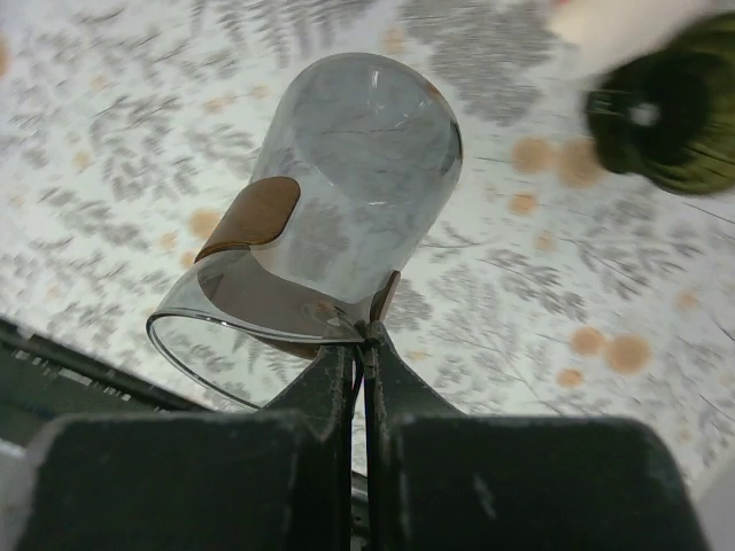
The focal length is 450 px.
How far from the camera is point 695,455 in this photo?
1.436ft

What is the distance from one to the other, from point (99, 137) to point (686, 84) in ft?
1.470

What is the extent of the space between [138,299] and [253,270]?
32.0 centimetres

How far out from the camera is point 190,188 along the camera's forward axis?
389 millimetres

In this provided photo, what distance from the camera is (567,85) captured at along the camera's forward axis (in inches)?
13.58

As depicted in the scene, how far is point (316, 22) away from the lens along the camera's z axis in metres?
0.343

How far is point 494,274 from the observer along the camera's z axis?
1.296 ft

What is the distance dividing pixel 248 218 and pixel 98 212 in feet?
1.002

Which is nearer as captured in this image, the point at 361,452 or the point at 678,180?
the point at 361,452

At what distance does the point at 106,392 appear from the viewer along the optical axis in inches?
17.99

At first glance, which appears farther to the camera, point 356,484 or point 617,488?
point 356,484

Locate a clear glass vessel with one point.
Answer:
(333,195)

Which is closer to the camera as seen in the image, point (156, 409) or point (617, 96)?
point (617, 96)

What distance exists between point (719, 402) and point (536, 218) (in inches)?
10.05

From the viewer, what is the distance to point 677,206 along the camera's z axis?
36.7 centimetres

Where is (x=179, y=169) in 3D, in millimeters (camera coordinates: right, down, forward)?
(-160, -93, 384)

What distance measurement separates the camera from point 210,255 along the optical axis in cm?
16.2

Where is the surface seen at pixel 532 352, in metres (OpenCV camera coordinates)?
(0.154, 0.070, 0.415)

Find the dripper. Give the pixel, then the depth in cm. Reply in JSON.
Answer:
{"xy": [672, 115], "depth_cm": 30.5}
